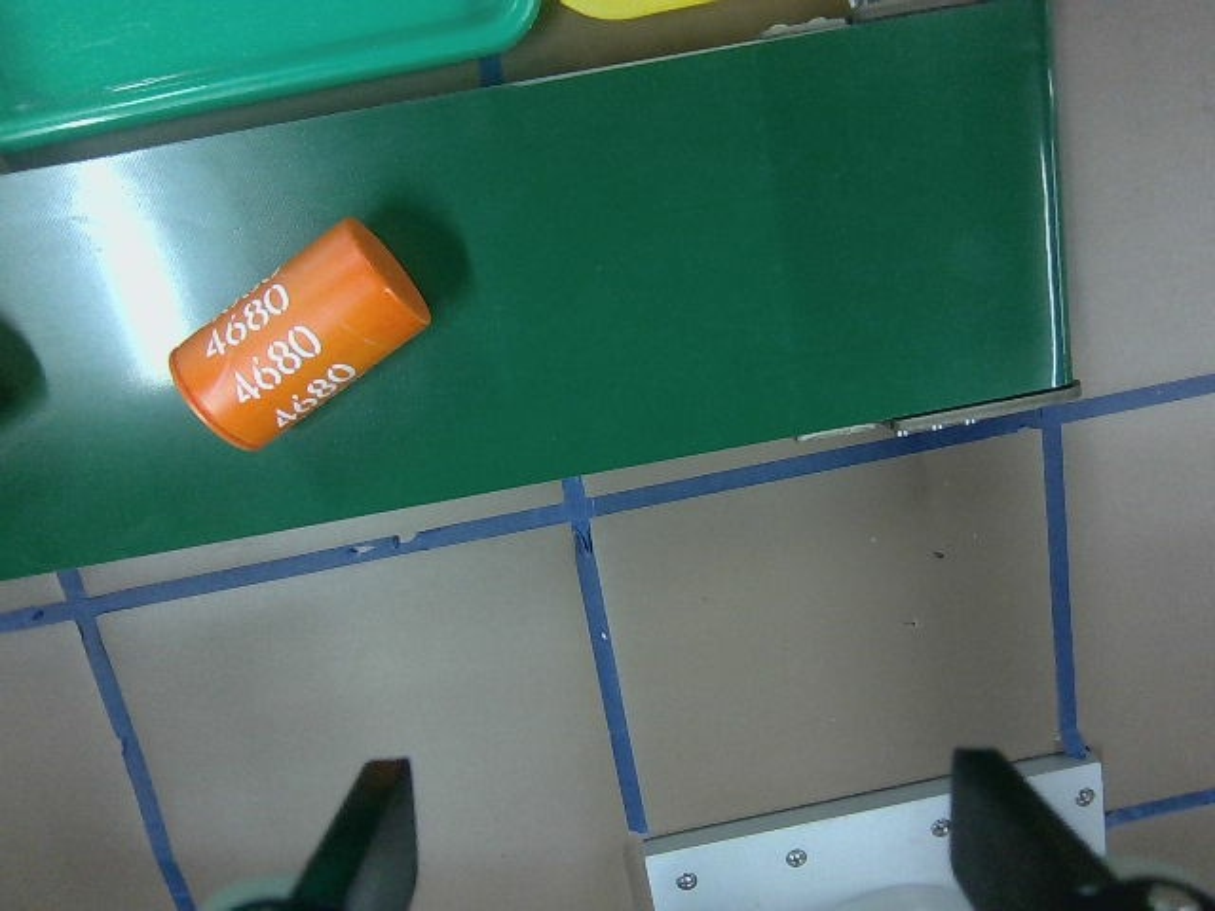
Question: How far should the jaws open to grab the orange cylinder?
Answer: ~1.8 inches.

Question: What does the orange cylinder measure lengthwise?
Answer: ~3.6 inches.

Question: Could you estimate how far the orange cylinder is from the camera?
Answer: ~12.1 inches.

